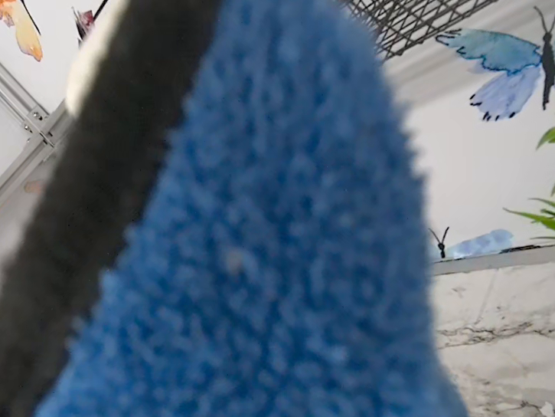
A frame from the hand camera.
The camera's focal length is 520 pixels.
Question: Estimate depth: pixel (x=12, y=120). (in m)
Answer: Somewhere near 0.798 metres.

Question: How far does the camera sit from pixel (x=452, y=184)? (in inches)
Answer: It's roughly 22.8 inches from the lens.

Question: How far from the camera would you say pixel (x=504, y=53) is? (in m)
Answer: About 0.479 metres.

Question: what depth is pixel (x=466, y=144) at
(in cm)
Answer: Approximately 54.5 centimetres.

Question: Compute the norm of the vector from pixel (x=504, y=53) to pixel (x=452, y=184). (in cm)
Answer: That's roughly 13.5 centimetres.

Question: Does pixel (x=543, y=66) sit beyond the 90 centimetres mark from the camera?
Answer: no

